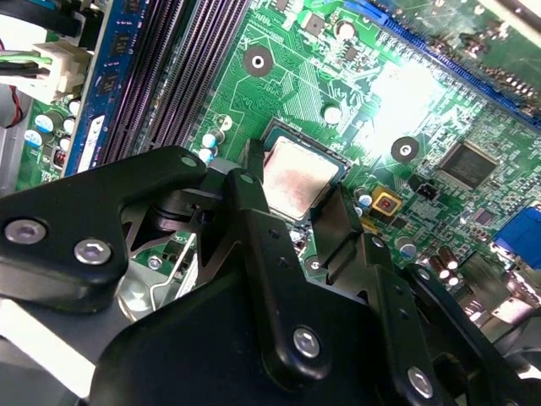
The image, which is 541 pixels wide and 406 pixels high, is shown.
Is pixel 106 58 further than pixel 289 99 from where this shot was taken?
No

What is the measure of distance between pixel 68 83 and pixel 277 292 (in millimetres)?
113

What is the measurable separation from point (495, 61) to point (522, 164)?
83 mm

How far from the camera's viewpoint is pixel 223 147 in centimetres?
15.4

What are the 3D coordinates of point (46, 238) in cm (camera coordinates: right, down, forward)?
(-4.3, 0.7, 6.3)

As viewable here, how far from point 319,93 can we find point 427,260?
105 mm

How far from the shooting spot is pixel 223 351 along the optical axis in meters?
0.06

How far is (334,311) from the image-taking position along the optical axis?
81 millimetres

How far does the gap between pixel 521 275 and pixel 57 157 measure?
0.23 m

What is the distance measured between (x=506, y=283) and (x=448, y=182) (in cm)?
5.5

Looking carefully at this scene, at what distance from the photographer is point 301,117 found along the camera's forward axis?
0.15m

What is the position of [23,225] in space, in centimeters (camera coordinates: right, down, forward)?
(-4.7, 0.5, 6.3)

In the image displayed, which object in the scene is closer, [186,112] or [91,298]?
[91,298]

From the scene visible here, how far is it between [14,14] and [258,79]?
0.268 feet

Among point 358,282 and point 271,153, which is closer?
point 358,282

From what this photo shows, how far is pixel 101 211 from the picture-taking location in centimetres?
7.5

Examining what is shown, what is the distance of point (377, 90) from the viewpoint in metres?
0.14

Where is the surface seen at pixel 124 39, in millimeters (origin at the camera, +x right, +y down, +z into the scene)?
(-52, -58, 118)

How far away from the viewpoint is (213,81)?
5.53 inches

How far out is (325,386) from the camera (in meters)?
0.06

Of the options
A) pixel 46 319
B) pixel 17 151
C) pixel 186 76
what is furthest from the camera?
pixel 17 151

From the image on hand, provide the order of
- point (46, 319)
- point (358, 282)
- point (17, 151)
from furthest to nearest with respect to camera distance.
1. point (17, 151)
2. point (358, 282)
3. point (46, 319)

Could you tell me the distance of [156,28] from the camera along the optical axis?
0.13 m
